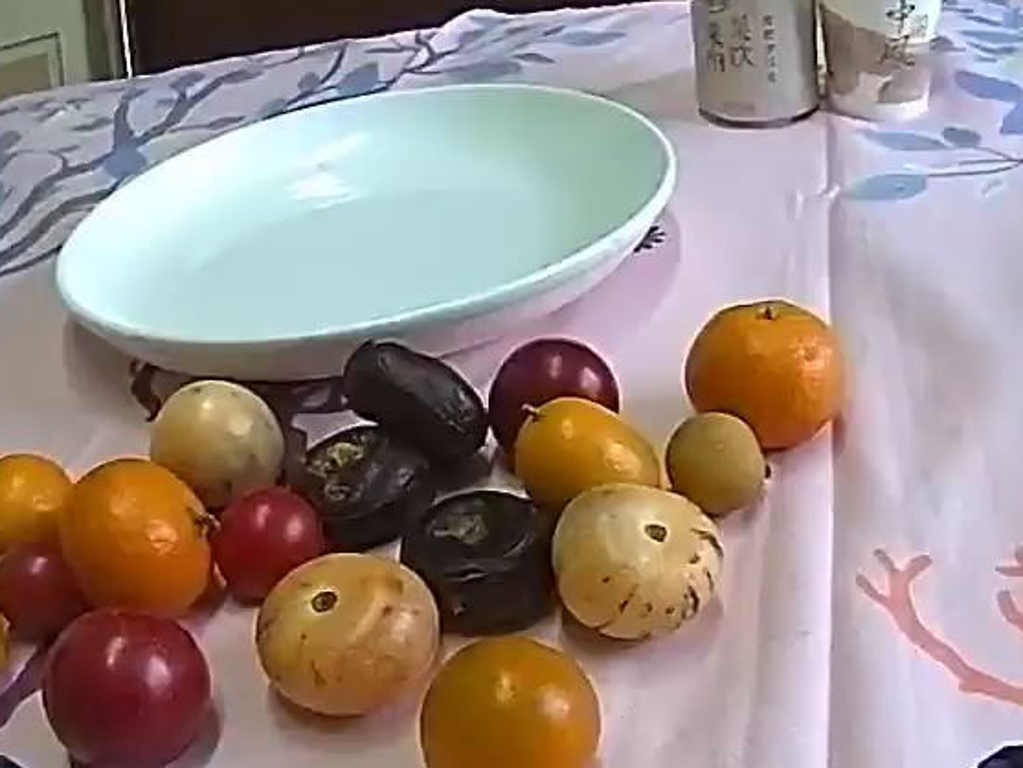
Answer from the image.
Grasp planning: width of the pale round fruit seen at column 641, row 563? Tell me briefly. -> 4 cm, roughly.
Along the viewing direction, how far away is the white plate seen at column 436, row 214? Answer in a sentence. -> Its depth is about 50 cm.
